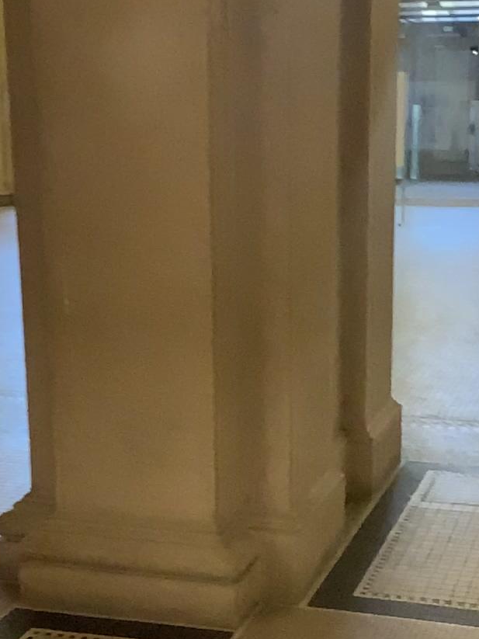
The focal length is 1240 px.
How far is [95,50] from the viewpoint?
358cm

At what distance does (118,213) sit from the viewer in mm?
3638

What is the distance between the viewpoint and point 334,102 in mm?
3940

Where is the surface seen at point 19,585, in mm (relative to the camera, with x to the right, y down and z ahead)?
(-668, 812, 3767)

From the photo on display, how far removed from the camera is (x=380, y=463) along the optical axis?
456 centimetres

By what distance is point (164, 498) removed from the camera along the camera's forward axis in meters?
3.76

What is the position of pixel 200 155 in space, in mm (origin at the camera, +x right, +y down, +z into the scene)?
(-111, -471, 3608)

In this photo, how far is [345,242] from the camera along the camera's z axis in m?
4.05

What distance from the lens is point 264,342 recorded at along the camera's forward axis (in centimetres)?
391

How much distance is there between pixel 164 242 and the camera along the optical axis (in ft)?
11.9

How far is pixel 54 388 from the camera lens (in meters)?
3.80
